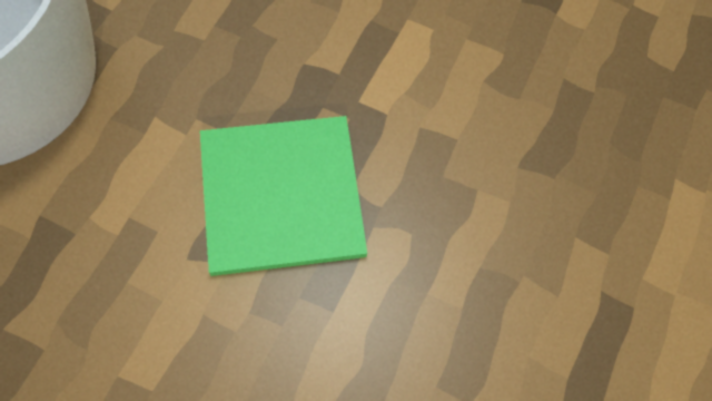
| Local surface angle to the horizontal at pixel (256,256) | 0 deg |
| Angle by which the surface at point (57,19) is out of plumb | 2 deg |
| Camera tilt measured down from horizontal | 68 deg |
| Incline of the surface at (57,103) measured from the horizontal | 81 deg |
